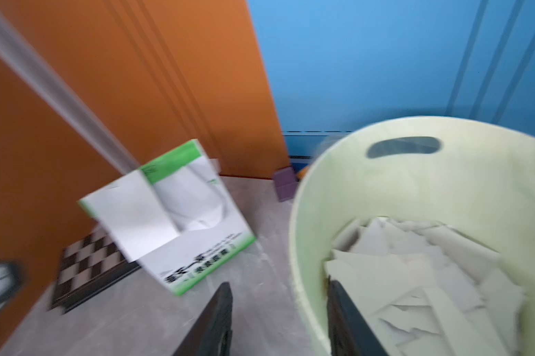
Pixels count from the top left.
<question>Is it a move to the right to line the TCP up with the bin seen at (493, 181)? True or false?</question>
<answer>True.</answer>
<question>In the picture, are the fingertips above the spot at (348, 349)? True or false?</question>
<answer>True.</answer>
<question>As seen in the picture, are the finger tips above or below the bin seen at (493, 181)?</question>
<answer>Below.</answer>
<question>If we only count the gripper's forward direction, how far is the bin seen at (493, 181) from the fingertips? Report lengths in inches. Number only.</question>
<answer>6.6</answer>
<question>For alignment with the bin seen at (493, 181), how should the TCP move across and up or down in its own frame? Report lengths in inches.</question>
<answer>9.6 right / 2.0 down</answer>
